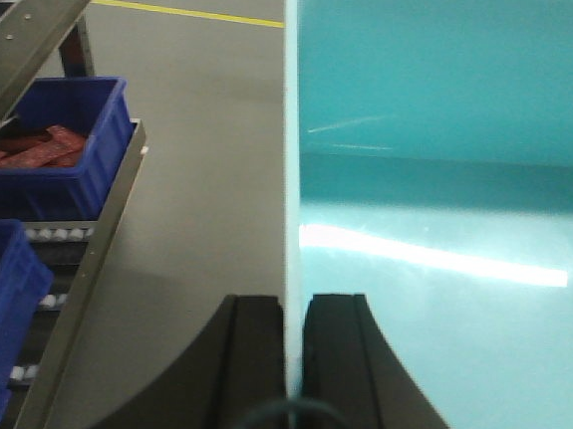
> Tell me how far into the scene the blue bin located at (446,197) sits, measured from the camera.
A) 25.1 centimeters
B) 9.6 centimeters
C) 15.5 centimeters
A
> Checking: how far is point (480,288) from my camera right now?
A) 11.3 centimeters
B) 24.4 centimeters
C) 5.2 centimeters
B
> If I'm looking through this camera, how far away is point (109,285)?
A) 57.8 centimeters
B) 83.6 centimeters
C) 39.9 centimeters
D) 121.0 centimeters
D
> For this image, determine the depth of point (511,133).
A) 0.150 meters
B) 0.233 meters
B
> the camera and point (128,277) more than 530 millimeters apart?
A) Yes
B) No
A
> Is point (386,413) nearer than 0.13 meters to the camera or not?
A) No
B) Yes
B
